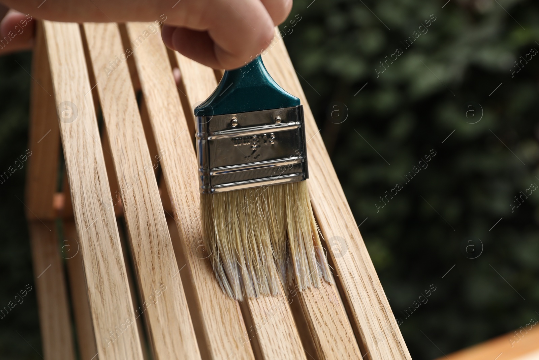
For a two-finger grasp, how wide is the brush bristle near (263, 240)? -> about 6.0 cm
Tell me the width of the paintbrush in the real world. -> about 5.0 cm
